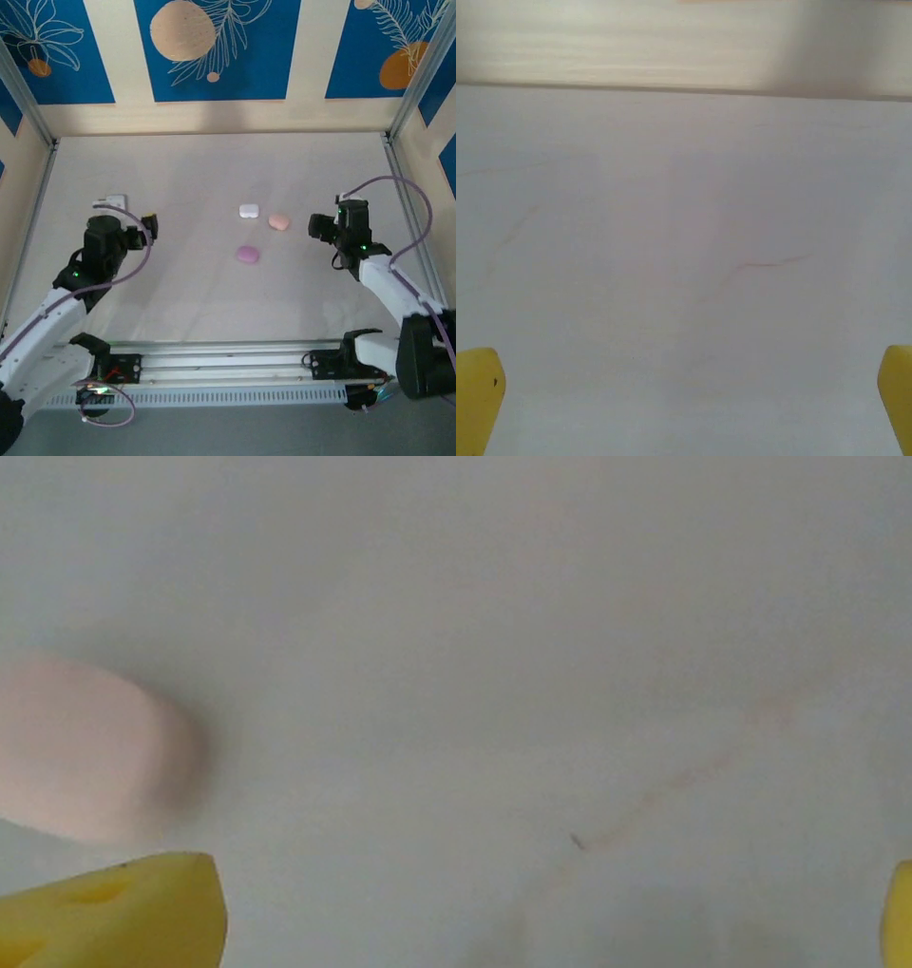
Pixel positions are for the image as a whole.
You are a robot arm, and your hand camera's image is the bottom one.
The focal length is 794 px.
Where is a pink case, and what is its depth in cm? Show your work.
Pixel: (74, 749)
Edges: (42, 831), (103, 669)
Apparent size = √((103 - 42)² + (831 - 669)²) = 173 px
Actual size ≈ 4.1 cm
Depth = focal length × actual size / apparent size = 794 × 4.1 / 173 = 18.8 cm
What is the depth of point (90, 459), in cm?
25.6
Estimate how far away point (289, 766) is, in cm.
20.8
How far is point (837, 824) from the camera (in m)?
0.187
